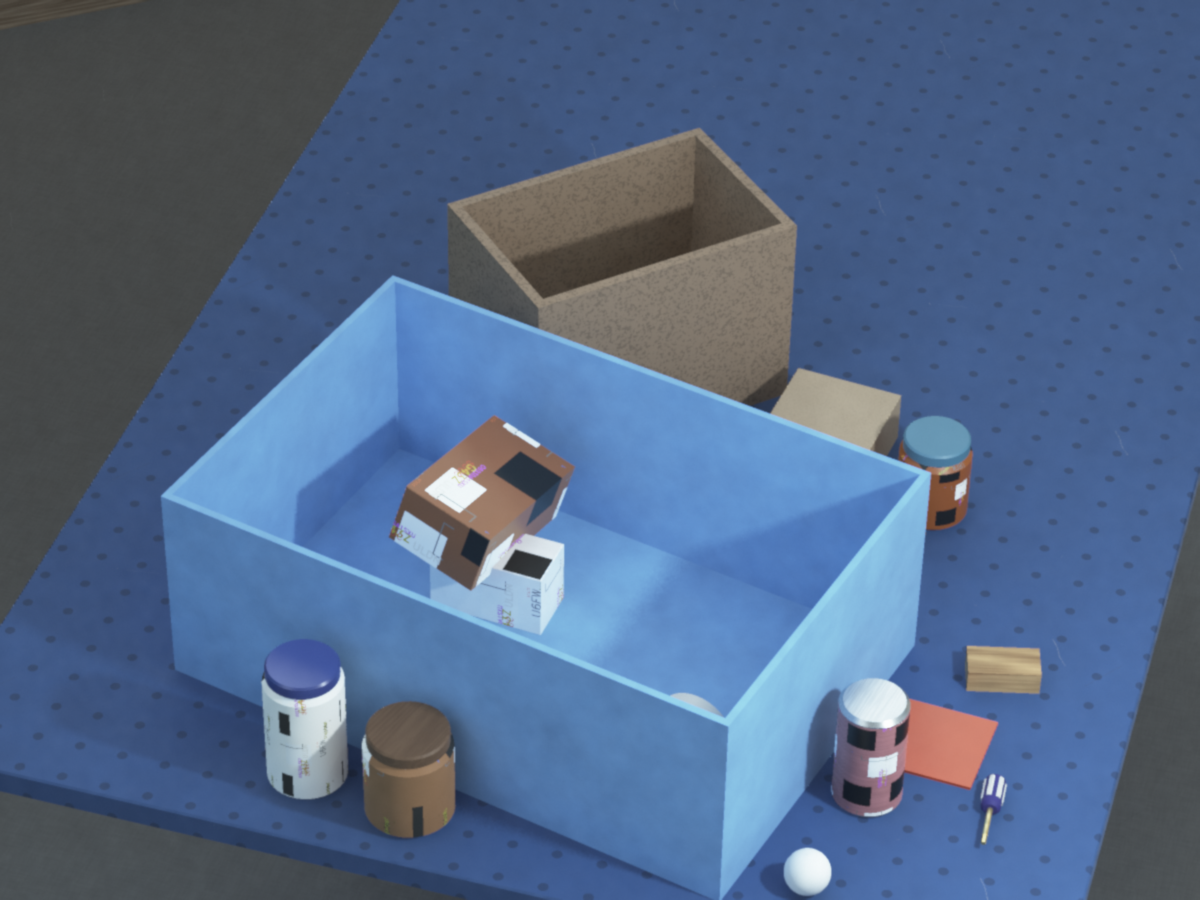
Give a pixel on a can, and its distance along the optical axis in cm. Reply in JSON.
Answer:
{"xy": [870, 747], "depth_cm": 329.6}

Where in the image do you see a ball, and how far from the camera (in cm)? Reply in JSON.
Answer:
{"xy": [807, 872], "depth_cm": 325.2}

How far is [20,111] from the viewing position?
5.63 metres

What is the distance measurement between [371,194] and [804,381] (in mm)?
625

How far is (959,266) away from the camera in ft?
13.20

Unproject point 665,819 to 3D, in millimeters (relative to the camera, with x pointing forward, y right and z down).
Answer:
(3246, 59, 332)

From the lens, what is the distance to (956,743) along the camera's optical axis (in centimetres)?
343.1

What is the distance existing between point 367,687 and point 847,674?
0.45 m

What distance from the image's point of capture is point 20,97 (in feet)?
18.57

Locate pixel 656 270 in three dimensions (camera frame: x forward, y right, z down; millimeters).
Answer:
(3641, 57, -181)

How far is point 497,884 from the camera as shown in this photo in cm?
328.5

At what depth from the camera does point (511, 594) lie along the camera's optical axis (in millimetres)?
3521

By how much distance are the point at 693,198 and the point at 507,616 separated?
581 millimetres

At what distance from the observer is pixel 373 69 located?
14.143 ft

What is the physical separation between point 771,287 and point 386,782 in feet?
2.47

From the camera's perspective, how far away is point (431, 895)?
4356mm

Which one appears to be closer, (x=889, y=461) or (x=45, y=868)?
(x=889, y=461)

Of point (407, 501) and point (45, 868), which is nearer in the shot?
point (407, 501)

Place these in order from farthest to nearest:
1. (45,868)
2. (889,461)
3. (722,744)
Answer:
1. (45,868)
2. (889,461)
3. (722,744)
